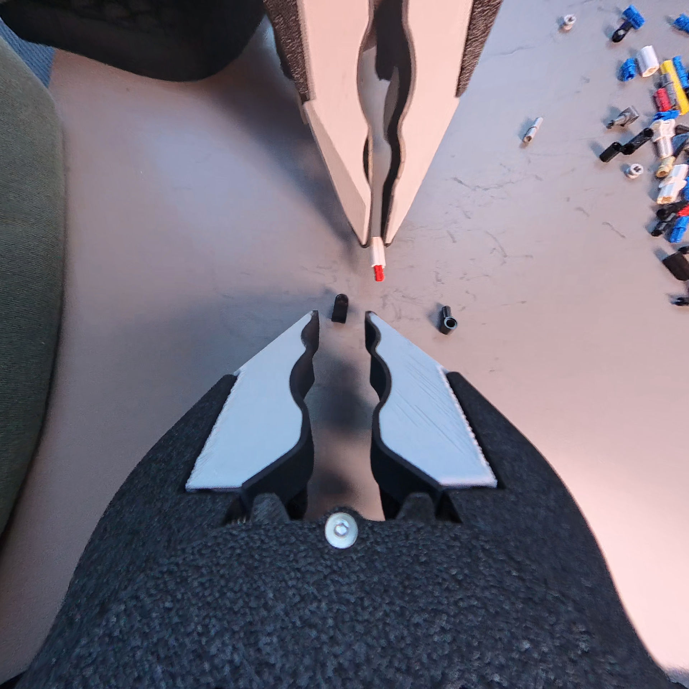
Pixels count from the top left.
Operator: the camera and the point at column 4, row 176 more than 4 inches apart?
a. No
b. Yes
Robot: b
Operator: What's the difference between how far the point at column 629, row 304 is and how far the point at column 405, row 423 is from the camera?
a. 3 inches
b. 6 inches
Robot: a
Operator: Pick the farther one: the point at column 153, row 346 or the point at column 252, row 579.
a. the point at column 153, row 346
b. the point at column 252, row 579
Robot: a
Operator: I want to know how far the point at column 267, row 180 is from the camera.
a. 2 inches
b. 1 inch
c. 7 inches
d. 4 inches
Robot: c
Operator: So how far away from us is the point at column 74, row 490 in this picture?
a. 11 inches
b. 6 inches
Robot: b
